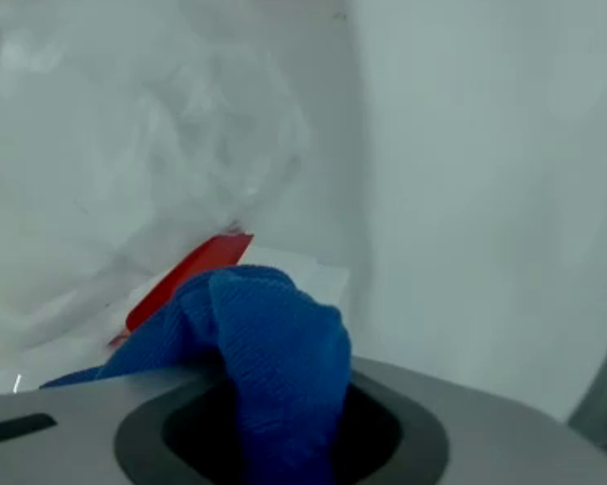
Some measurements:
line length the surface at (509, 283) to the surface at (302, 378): 18.4 cm.
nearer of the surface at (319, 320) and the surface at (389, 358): The surface at (319, 320).
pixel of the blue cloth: (266, 366)
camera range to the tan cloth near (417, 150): Tan cloth not found.
